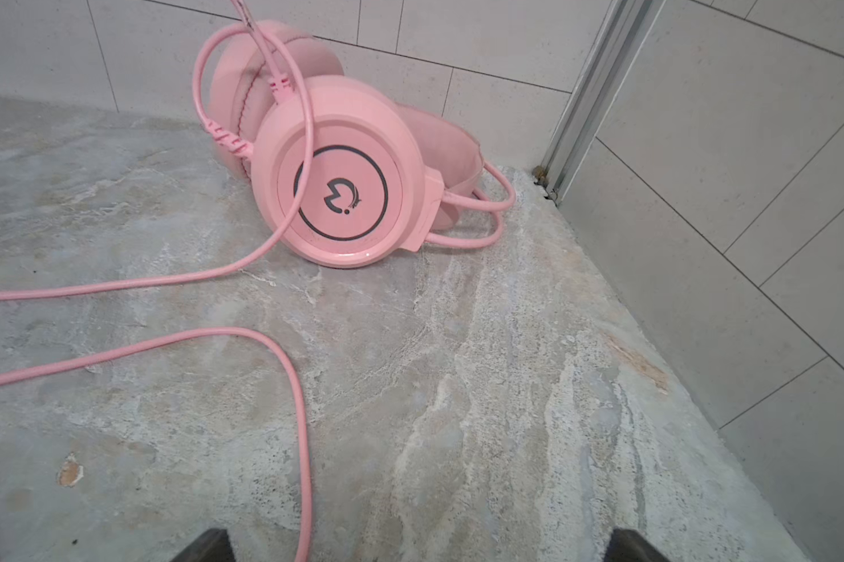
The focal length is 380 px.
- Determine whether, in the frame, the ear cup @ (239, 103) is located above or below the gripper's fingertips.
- above
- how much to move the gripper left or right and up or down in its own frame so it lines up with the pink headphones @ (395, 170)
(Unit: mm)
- left 9 mm / up 67 mm
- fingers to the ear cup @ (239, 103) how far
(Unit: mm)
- 243 mm
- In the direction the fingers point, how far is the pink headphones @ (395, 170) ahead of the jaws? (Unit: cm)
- 16.8 cm
